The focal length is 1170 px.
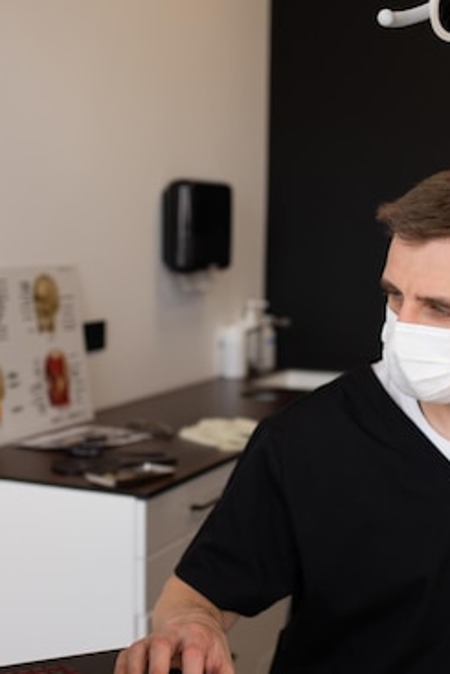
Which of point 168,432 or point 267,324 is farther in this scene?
point 267,324

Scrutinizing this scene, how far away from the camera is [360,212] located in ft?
13.9

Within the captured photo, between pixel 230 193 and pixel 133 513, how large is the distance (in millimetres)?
1710

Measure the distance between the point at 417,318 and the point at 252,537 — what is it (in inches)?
15.5

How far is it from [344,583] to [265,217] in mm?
2879

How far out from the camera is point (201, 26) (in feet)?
12.7

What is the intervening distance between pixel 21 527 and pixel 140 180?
1.36 meters

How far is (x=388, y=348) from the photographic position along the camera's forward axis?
5.55 feet

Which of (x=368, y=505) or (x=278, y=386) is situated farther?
(x=278, y=386)

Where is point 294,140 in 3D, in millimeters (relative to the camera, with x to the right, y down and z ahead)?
(259, -728, 4331)

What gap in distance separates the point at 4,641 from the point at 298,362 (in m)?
2.05

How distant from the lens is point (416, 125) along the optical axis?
411 centimetres

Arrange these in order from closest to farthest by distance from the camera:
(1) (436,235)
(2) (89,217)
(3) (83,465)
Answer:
1. (1) (436,235)
2. (3) (83,465)
3. (2) (89,217)

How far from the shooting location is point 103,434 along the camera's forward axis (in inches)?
118

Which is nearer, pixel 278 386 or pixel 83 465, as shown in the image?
pixel 83 465

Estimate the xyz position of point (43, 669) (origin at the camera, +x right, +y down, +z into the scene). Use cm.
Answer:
(-20, 37, 131)

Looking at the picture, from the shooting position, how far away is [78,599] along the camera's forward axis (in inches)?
98.9

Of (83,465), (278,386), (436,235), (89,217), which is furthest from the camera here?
(278,386)

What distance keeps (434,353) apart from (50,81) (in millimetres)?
1788

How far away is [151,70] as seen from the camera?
3.59m

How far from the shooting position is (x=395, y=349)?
5.43 feet

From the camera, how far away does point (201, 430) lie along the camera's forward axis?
3.11m

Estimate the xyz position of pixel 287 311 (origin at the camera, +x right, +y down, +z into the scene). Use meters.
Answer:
(0.24, -0.10, 4.40)
